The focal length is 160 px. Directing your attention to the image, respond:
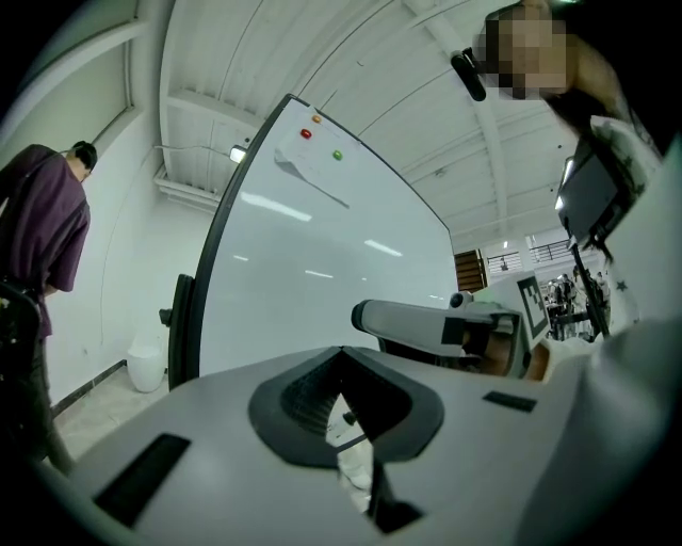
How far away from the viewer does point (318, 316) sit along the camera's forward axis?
0.278 m

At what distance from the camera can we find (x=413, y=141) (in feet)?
4.881

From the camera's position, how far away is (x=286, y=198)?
0.275 meters

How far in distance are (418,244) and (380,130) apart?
5.575 ft

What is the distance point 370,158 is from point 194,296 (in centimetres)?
62.9

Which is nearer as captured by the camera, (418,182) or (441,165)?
(441,165)

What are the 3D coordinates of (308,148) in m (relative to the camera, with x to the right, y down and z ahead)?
(-0.079, -0.296, 0.329)

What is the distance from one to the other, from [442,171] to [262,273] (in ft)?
8.465

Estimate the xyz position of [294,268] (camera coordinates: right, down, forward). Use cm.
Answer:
(-7.9, -0.5, 26.6)

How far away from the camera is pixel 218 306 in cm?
18.3

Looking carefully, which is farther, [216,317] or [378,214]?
[378,214]

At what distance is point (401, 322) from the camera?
0.107 meters

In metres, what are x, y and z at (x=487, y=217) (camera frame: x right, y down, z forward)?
(2.833, -1.050, 2.392)

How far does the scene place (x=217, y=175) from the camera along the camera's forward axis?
5.785 ft

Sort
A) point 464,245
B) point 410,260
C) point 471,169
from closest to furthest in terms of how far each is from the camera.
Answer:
point 410,260, point 471,169, point 464,245

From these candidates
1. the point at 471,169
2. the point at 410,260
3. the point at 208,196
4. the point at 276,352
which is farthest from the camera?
the point at 208,196

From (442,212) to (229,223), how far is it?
10.905ft

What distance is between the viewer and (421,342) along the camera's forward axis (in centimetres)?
10.0

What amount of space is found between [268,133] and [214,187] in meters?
2.669

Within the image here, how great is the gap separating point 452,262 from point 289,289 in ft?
3.482

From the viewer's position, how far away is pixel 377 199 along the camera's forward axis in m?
0.470

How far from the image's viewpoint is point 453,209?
246.5 centimetres
